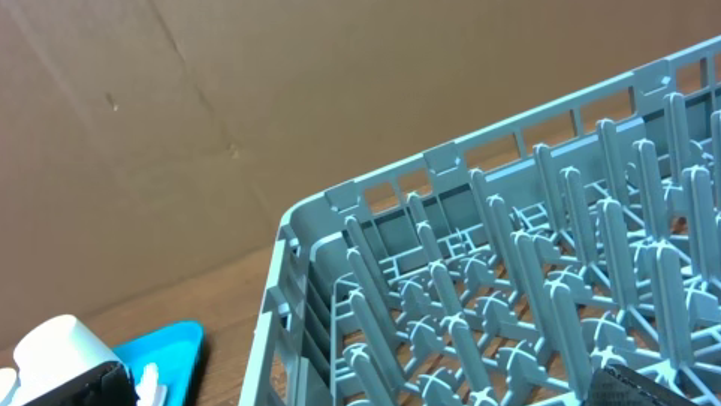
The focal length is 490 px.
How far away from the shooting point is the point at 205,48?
549 mm

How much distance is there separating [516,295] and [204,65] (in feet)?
1.376

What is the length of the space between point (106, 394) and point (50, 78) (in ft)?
1.935

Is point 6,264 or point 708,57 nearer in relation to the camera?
point 708,57

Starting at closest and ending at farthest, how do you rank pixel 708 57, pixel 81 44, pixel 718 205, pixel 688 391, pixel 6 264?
pixel 688 391
pixel 718 205
pixel 708 57
pixel 81 44
pixel 6 264

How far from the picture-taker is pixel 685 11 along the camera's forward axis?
561 millimetres

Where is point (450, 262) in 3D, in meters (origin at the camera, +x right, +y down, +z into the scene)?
(0.081, 0.054, 0.433)

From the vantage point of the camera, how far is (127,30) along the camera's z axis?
537 mm

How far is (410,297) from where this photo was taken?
0.381 m

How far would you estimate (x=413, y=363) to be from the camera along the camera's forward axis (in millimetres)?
341

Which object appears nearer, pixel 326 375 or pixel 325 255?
pixel 326 375

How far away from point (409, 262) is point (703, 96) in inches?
11.18

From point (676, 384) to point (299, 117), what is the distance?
458 millimetres

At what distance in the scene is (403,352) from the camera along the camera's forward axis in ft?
1.222

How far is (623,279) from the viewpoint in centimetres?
30.6

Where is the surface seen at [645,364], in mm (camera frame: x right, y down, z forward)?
(155, 88, 260)

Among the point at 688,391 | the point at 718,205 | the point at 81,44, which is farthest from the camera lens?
the point at 81,44

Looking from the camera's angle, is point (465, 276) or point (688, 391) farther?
point (465, 276)

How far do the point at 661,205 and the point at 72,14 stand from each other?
1.958 feet

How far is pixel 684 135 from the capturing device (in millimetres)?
373

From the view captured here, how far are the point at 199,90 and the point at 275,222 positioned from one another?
0.190 metres

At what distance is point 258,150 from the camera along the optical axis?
602 millimetres

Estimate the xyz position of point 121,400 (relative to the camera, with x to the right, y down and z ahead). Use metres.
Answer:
(-0.045, 0.037, 0.090)
